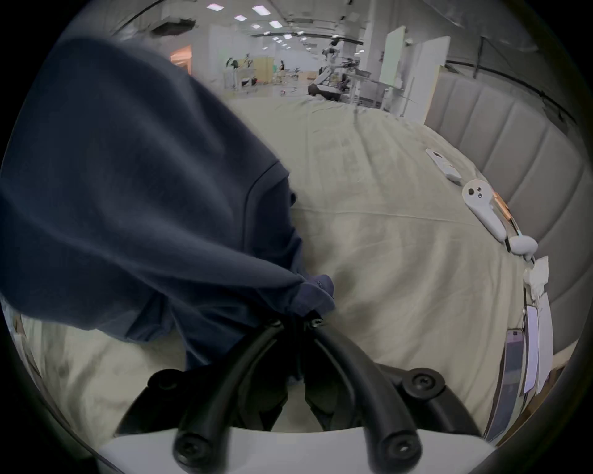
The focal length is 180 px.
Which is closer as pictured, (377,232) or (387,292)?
(387,292)

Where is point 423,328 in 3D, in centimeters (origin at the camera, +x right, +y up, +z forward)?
(10.6, -7.6, 10.9)

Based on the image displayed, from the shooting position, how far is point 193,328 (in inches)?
3.88

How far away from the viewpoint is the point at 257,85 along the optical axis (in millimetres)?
4289

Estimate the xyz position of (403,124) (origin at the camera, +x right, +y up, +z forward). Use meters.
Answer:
(0.423, 0.449, 0.518)

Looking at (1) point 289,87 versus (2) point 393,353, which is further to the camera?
(1) point 289,87

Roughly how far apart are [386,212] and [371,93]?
531.4 centimetres

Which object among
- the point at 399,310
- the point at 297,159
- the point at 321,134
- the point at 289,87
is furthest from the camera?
the point at 289,87

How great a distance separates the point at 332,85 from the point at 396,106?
4.671 feet

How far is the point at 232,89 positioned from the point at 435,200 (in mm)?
6480

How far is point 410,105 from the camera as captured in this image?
75.77 inches

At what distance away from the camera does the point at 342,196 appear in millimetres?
198

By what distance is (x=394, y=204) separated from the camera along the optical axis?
197 mm

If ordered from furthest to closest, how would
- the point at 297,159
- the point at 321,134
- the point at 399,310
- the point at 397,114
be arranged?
the point at 397,114
the point at 321,134
the point at 297,159
the point at 399,310

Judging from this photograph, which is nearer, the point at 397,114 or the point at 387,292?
the point at 387,292

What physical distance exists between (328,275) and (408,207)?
0.15 m

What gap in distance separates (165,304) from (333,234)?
0.518ft

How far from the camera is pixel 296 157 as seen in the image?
24.7 centimetres

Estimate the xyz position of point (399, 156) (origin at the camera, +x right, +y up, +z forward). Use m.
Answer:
(0.210, 0.166, 0.294)

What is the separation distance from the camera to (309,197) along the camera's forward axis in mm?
193

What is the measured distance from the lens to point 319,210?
181 mm

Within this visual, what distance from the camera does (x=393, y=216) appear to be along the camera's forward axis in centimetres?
18.4

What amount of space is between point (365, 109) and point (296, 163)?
2.107ft
